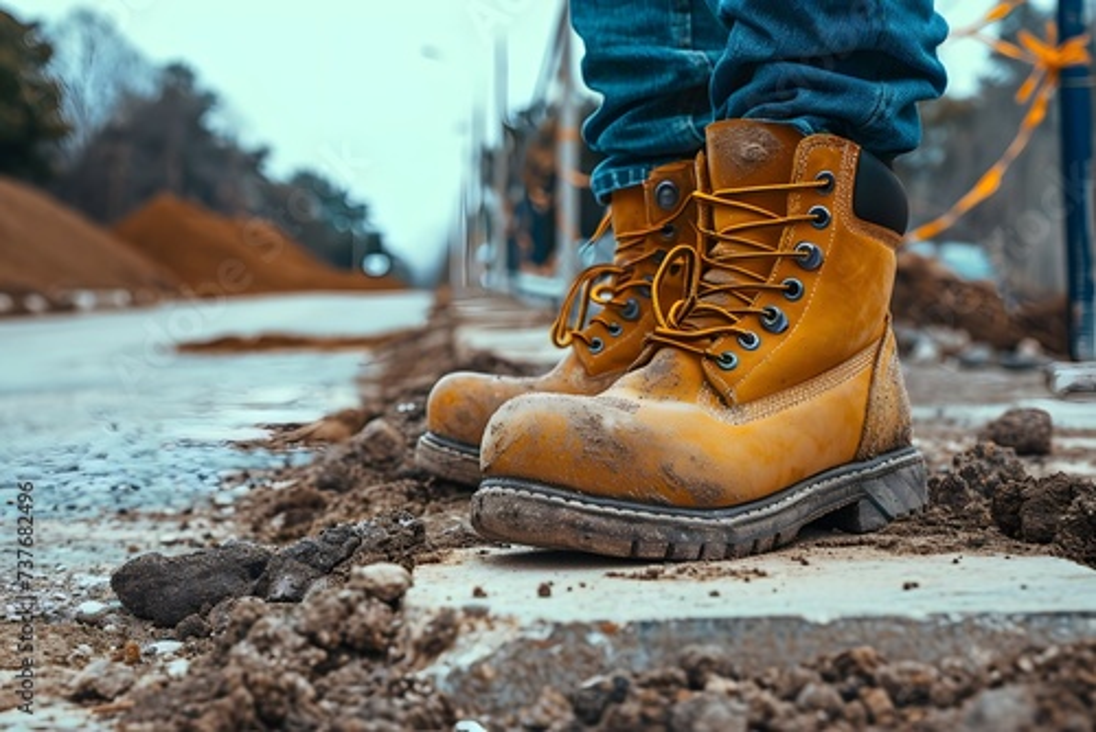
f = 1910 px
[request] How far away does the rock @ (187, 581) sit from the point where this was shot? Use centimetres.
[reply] 125.1 centimetres
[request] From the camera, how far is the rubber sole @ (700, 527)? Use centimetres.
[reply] 117.5 centimetres
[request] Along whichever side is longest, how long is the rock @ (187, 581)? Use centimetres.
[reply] 10.1 centimetres
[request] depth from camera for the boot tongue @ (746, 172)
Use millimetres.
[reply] 1262 millimetres
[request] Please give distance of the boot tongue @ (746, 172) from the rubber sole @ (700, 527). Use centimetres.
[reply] 24.7 centimetres
